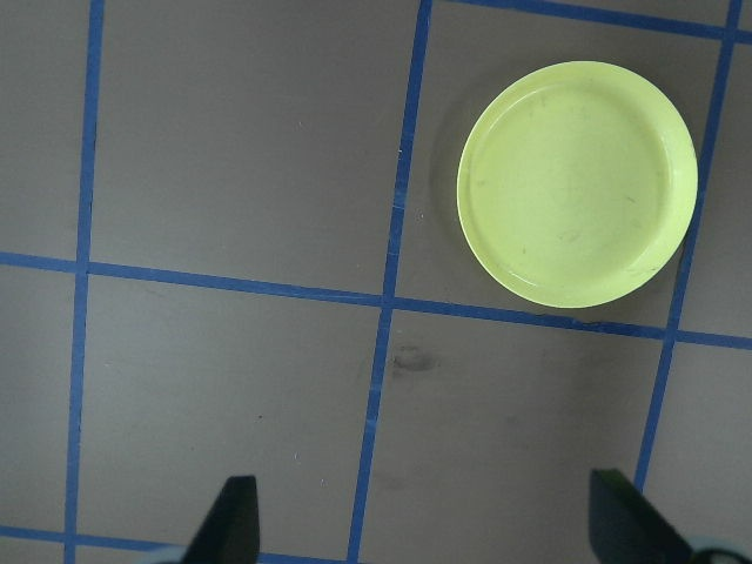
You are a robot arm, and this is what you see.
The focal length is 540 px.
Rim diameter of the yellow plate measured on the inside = 7.0 inches
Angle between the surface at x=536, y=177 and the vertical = 90 degrees
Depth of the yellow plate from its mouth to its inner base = 0.5 inches
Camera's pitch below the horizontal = 81 degrees
